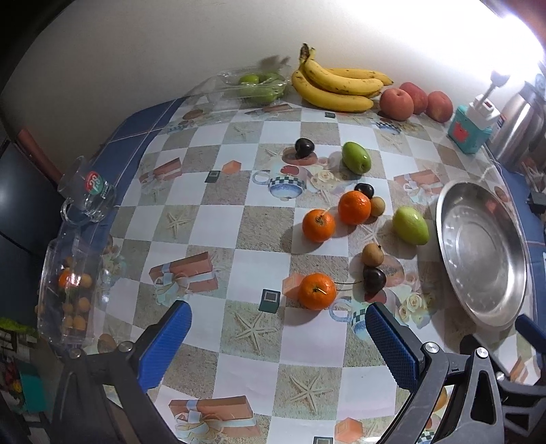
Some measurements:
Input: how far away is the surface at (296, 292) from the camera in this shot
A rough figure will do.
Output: 22 centimetres
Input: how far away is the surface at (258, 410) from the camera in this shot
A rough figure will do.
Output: 17 centimetres
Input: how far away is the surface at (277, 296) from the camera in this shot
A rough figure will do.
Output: 22 centimetres
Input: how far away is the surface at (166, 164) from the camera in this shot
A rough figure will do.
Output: 33 centimetres
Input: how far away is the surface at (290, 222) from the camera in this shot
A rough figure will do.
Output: 26 centimetres
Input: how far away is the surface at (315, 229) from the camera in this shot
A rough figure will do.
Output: 22 centimetres
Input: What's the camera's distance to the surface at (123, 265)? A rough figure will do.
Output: 26 centimetres
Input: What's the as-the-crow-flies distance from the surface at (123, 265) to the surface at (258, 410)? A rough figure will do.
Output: 27 centimetres
